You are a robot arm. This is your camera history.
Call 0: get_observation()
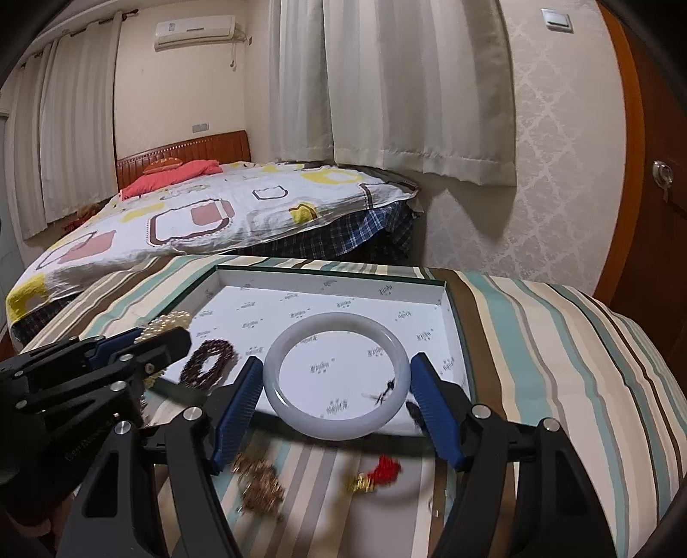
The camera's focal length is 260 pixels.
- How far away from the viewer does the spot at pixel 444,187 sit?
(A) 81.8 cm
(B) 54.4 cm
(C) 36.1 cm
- A
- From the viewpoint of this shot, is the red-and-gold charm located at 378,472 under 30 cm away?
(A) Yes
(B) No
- A
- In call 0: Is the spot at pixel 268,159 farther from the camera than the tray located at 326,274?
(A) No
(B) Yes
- B
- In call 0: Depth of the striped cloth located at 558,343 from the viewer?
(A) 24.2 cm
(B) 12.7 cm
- A
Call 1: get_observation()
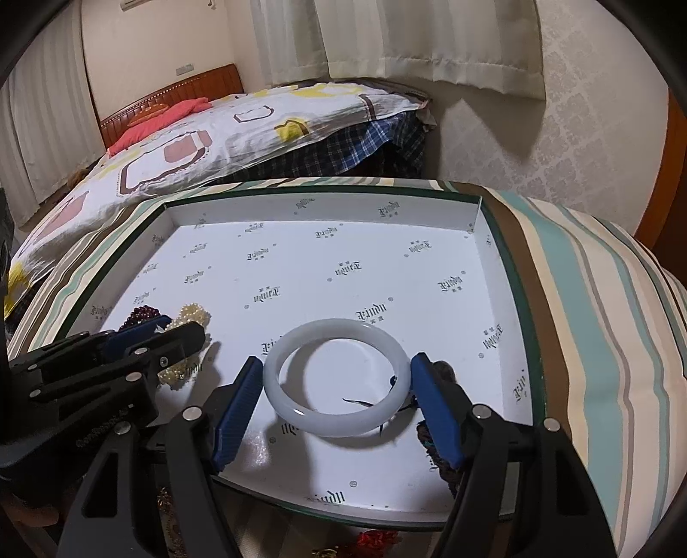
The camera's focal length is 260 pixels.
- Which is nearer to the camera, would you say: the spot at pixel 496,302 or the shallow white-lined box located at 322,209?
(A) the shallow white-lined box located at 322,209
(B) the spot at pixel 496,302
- B
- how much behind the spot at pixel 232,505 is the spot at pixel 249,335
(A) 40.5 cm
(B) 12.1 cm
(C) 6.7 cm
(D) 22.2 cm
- C
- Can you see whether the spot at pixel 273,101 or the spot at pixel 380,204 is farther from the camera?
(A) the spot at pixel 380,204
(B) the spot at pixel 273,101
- B
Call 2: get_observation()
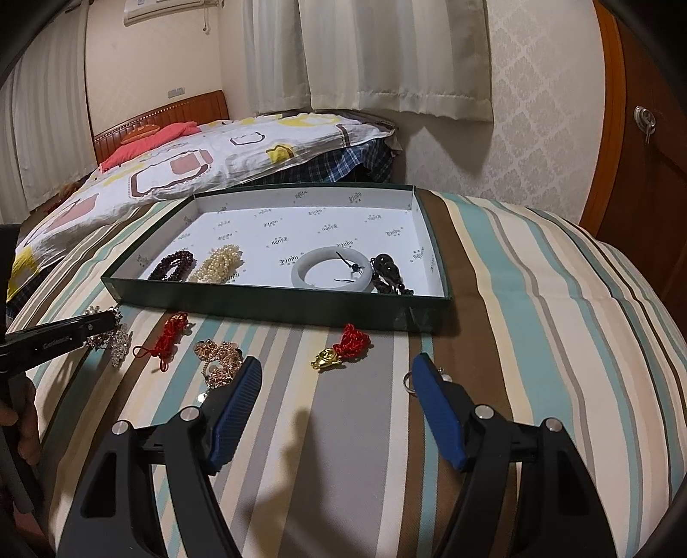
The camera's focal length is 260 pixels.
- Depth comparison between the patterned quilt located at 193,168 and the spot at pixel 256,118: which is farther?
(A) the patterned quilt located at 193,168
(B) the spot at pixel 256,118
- B
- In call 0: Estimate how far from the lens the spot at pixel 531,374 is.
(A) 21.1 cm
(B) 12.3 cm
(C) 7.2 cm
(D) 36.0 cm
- A
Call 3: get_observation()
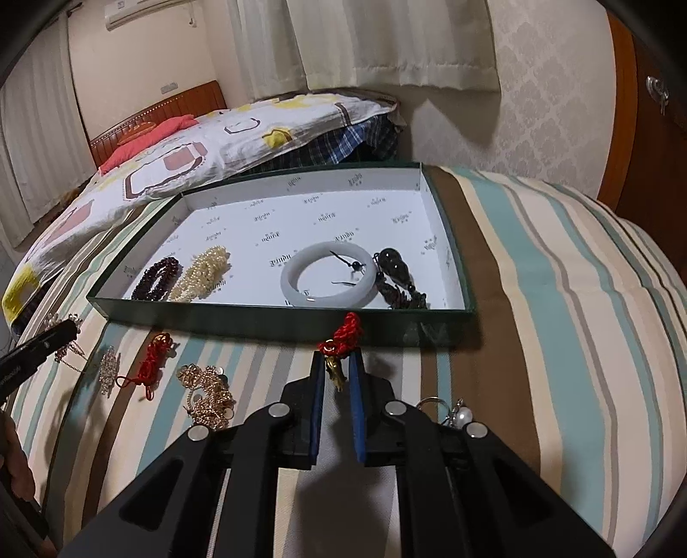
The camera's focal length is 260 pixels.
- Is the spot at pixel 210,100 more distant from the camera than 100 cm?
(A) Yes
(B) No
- A
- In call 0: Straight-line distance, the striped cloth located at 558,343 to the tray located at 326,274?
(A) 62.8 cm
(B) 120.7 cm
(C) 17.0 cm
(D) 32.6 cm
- D
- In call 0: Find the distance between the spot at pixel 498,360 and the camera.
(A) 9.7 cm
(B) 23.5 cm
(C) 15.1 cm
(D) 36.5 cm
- B
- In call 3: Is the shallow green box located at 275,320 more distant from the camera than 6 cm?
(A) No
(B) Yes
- B
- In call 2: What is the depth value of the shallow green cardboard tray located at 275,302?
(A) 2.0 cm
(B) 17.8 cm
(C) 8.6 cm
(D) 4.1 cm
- B
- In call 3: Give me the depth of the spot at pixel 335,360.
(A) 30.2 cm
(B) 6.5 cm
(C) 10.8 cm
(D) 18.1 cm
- C
